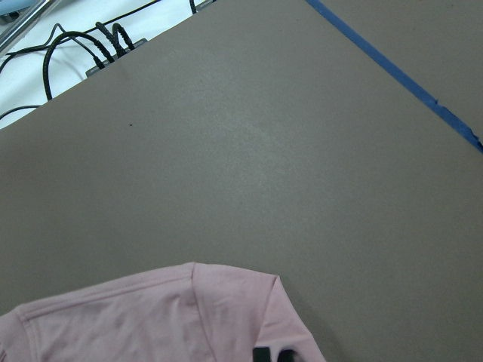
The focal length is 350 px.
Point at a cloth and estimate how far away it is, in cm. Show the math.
Location: (192, 311)
Edge pixels: (10, 312), (295, 312)
Span in pixels = 295 - 10 = 285 px
Real span ≈ 20.8 cm
Distance = focal length × real span / span in pixels = 350 × 20.8 / 285 = 25.5 cm
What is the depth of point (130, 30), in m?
0.481
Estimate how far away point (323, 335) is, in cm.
22.6
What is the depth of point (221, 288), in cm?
24.4
